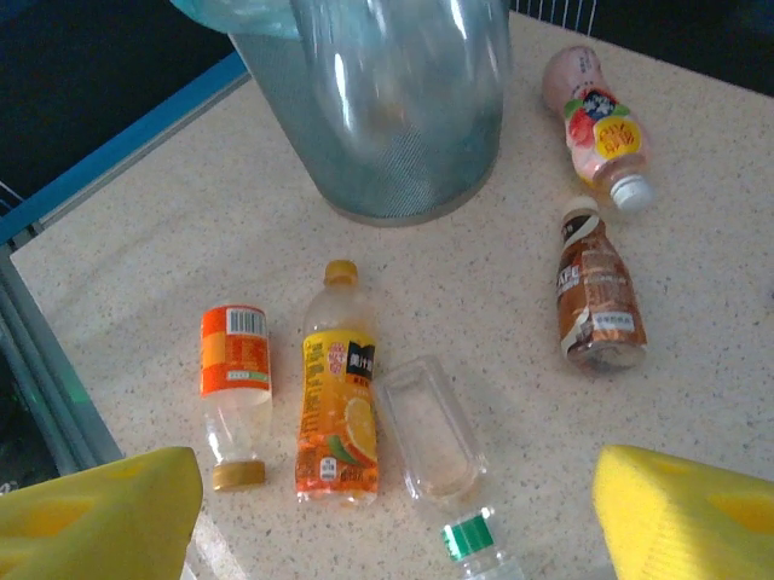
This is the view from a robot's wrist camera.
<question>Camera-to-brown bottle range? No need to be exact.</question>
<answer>34 cm</answer>
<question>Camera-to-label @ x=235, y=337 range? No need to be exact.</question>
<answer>40 cm</answer>
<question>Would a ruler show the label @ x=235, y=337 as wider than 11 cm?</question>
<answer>No</answer>
